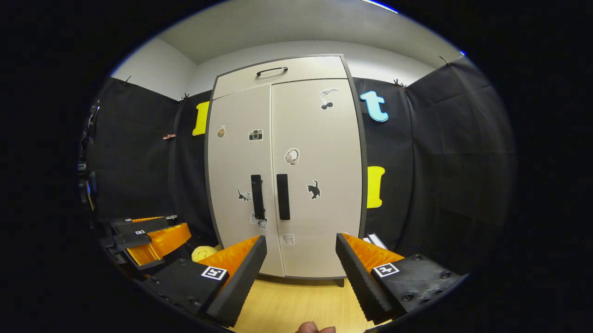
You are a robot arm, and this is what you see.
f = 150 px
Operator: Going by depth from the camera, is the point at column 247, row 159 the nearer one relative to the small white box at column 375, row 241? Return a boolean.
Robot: True
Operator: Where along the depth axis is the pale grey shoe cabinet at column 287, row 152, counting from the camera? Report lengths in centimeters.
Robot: 41.9 centimeters
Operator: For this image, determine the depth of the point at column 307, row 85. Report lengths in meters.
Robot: 0.403 meters
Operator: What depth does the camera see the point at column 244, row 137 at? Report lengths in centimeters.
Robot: 44.1 centimeters
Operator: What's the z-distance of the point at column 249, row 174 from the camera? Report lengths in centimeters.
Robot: 44.5 centimeters
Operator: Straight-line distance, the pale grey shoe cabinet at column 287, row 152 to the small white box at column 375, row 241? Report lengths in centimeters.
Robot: 57.7 centimeters
